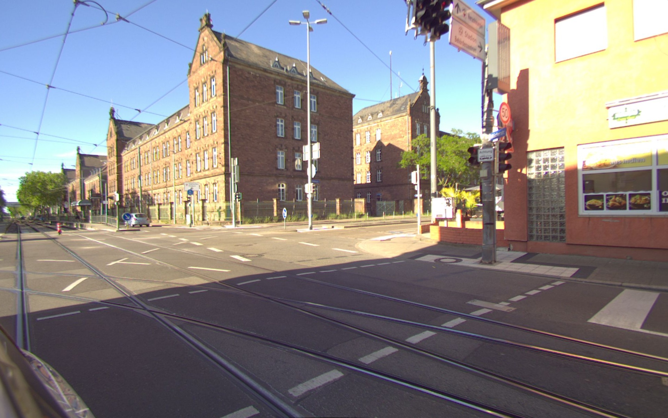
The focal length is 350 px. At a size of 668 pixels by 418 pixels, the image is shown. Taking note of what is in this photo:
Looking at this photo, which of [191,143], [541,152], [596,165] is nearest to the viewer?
[596,165]

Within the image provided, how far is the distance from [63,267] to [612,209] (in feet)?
47.9

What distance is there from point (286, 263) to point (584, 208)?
26.8ft

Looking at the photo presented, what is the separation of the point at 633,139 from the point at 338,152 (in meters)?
40.5

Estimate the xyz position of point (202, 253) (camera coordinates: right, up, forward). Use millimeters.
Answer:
(-4485, -1589, 12341)

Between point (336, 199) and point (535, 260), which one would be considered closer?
point (535, 260)

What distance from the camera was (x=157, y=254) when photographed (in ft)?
41.1

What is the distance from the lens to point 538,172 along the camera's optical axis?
1015cm

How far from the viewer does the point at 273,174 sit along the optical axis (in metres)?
40.9

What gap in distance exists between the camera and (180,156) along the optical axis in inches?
1946

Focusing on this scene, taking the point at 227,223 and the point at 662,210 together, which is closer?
the point at 662,210

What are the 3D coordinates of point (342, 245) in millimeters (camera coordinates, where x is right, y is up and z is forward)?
(611, -1621, 15618)

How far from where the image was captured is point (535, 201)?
10.2m

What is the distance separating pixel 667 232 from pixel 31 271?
627 inches

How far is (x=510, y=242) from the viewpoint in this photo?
35.0ft

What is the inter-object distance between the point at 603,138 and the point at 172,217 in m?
43.6

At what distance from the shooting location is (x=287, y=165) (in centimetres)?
4218

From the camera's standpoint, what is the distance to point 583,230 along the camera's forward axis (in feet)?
30.1

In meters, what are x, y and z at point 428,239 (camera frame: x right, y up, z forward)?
(3.94, -1.23, 13.81)

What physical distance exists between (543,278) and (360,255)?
5.54 metres

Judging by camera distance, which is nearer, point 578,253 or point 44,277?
point 44,277

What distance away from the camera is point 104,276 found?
8.24 meters

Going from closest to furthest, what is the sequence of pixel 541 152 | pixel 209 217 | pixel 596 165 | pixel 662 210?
pixel 662 210, pixel 596 165, pixel 541 152, pixel 209 217
